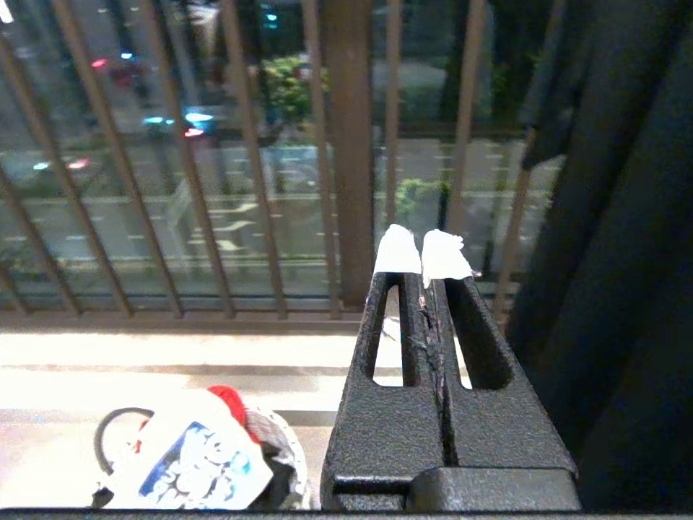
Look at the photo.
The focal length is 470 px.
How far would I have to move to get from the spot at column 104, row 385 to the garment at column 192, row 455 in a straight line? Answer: 69.6 centimeters
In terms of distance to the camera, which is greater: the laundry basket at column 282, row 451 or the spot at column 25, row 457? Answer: the spot at column 25, row 457
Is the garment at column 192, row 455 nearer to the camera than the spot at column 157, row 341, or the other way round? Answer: the garment at column 192, row 455
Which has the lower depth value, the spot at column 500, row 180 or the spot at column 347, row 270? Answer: the spot at column 500, row 180
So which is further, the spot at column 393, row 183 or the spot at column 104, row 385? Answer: the spot at column 104, row 385
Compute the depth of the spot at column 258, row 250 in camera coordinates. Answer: 112.8 centimeters
